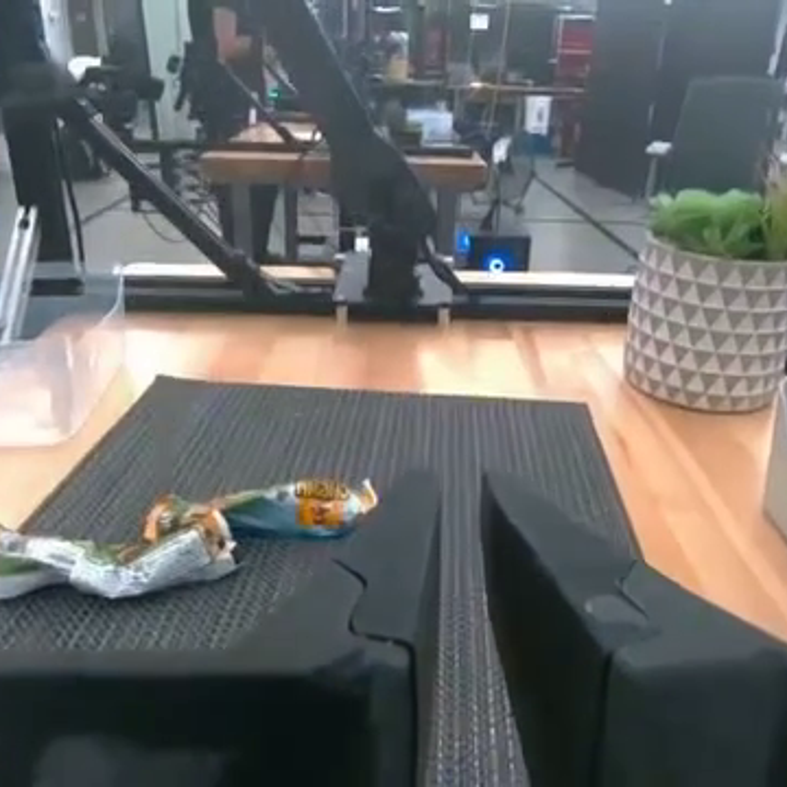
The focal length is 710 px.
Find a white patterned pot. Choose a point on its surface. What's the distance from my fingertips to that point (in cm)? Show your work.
Where the fingertips would meet: at (464, 512), depth ≈ 10.9 cm
White patterned pot: at (713, 307), depth ≈ 53.5 cm
Forward = object depth - fingertip depth = 53.5 - 10.9 = 42.6 cm
Right of the fingertips ≈ 23.0 cm
Down from the fingertips ≈ -8.2 cm
Distance = √(forward² + right² + down²) = √(42.6² + 23.0² + (-8.2)²) = 49.1 cm
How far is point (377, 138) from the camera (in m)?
0.670
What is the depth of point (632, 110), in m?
4.173
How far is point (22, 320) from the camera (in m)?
0.664
